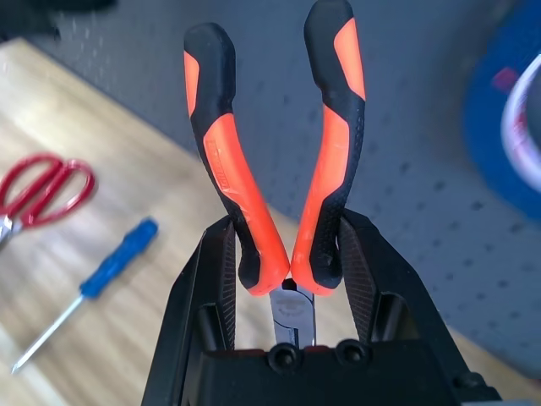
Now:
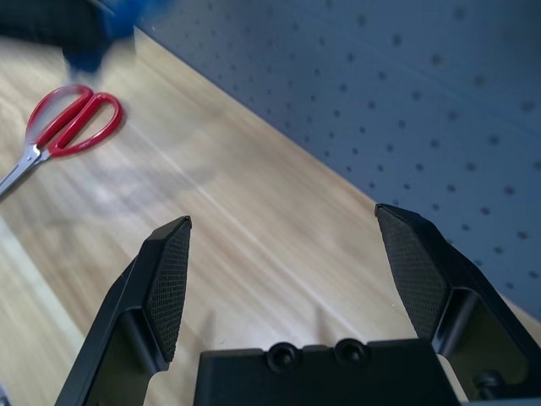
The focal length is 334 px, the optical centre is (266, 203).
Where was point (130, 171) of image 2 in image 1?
[107, 236]
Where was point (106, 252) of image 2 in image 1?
[90, 320]
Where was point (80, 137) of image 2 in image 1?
[53, 206]
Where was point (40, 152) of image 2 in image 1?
[12, 224]
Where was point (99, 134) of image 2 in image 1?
[73, 202]
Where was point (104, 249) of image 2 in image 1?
[87, 317]
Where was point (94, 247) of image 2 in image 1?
[76, 316]
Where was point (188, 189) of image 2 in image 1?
[164, 250]
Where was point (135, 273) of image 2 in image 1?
on the gripper
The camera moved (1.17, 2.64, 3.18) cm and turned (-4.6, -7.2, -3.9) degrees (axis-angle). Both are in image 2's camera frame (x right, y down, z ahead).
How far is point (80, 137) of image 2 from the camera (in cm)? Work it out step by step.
Same point in image 1: (53, 206)
Lens distortion: small
Corrected for the turn = (53, 206) rotated by (4.6, 7.2, 3.9) degrees = (108, 168)
Parallax in y = 168 − 137 = 31 px
Pixels from centre = 168 − 203 = -35 px
Depth = (focal length × move down − pixels from centre × move ahead) ÷ parallax = (334 × 2.64 − (-35) × 3.18) ÷ 31 = (881.76 − (-111.3)) ÷ 31 = 993.06 ÷ 31 = 32.0 cm
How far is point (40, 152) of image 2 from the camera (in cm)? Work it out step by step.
Same point in image 1: (12, 224)
Lens distortion: small
Corrected for the turn = (12, 224) rotated by (4.6, 7.2, 3.9) degrees = (73, 182)
Parallax in x = 73 − 40 = 33 px
Pixels from centre = 73 − 266 = -193 px
Depth = (focal length × move right − pixels from centre × move ahead) ÷ parallax = (334 × 1.17 − (-193) × 3.18) ÷ 33 = (390.78 − (-613.74)) ÷ 33 = 1004.52 ÷ 33 = 30.4 cm
